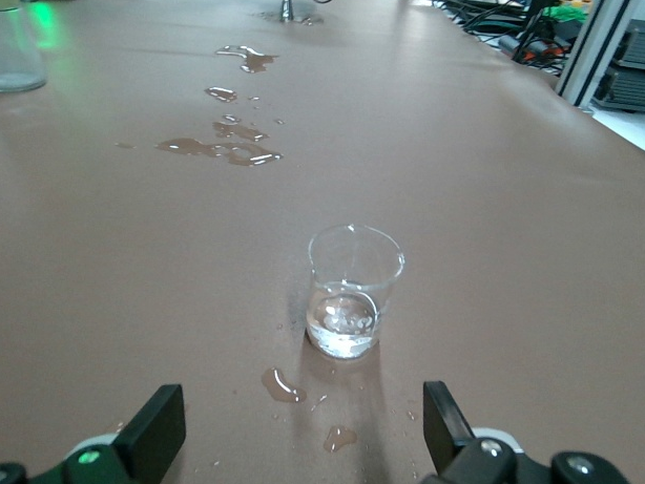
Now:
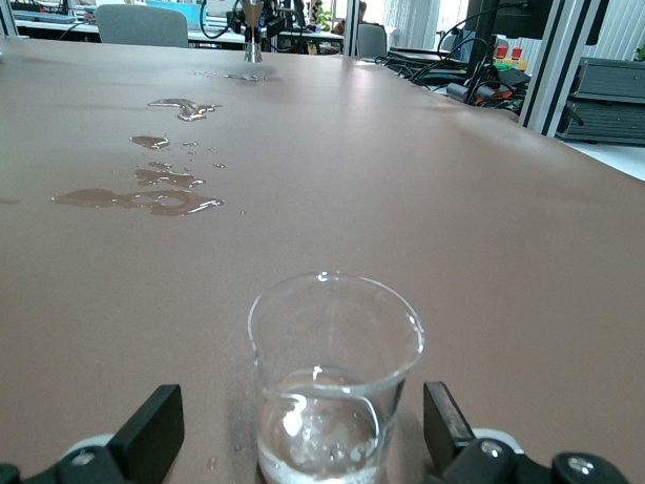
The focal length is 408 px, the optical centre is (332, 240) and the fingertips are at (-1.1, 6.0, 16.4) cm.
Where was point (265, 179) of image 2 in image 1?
[316, 136]
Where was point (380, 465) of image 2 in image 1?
[374, 336]
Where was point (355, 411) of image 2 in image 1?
[365, 308]
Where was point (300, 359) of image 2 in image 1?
[334, 276]
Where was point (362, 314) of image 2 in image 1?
[373, 251]
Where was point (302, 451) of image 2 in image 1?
[331, 321]
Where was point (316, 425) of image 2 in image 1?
[341, 314]
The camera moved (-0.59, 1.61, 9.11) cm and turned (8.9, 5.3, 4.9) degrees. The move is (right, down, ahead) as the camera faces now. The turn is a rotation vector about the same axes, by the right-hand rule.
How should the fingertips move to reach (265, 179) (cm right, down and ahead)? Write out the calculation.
Match in image 1: (316, 136)
Lens distortion: small
With the camera's turn undone = (316, 136) rotated by (-8.9, -5.3, -4.9) degrees = (273, 204)
Disparity in y = 204 - 179 = 25 px
Pixels from centre = 204 - 240 = -36 px
Depth = (focal length * move down - pixels from centre * move ahead) / disparity = (408 * 1.61 - (-36) * 9.11) / 25 = (656.88 - (-327.96)) / 25 = 984.84 / 25 = 39.4 cm
Right of the camera = (x - centre x) * depth / focal length = (265 - 332) * 39.4 / 408 = -6.5 cm
Down from the camera = (y - centre y) * depth / focal length = (179 - 240) * 39.4 / 408 = -5.9 cm
Offset = (right, down, depth) - fingertips = (-6.5, -5.9, 39.4) - (-1.1, 6.0, 16.4) = (-5.4, -11.9, 23.0) cm
Between the fingers? no
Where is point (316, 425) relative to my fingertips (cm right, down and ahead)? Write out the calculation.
Match in image 1: (341, 314)
Lens distortion: small
With the camera's turn undone = (341, 314) rotated by (-8.9, -5.3, -4.9) degrees = (312, 383)
Disparity in y = 383 - 425 = -42 px
Pixels from centre = 383 - 240 = 143 px
Depth = (focal length * move down - pixels from centre * move ahead) / disparity = (408 * 1.61 - 143 * 9.11) / (-42) = (656.88 - 1302.73) / (-42) = -645.85 / (-42) = 15.4 cm
Right of the camera = (x - centre x) * depth / focal length = (316 - 332) * 15.4 / 408 = -0.6 cm
Down from the camera = (y - centre y) * depth / focal length = (425 - 240) * 15.4 / 408 = 7.0 cm
Offset = (right, down, depth) - fingertips = (-0.6, 7.0, 15.4) - (-1.1, 6.0, 16.4) = (0.5, 1.0, -1.0) cm
Between the fingers? yes
